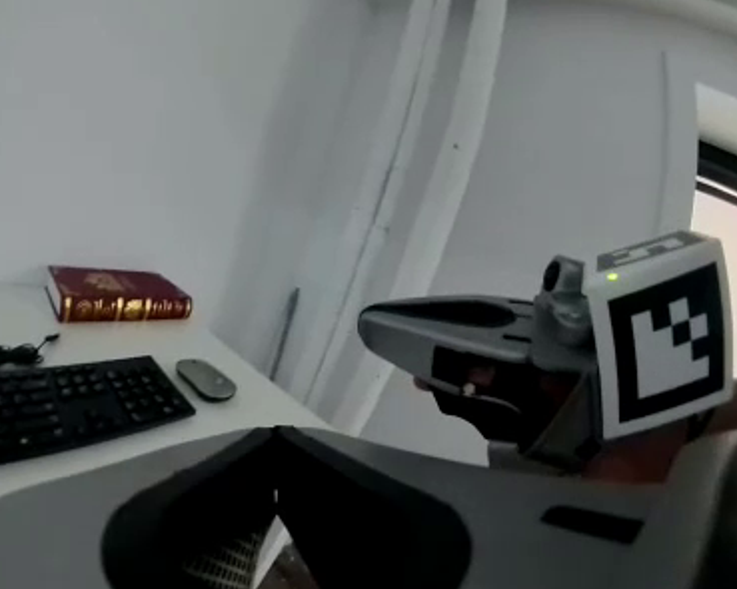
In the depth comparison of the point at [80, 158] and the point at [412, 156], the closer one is the point at [80, 158].
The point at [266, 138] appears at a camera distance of 77.9 centimetres.
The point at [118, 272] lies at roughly 50.7 centimetres from the camera.
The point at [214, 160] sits 65.6 centimetres from the camera.
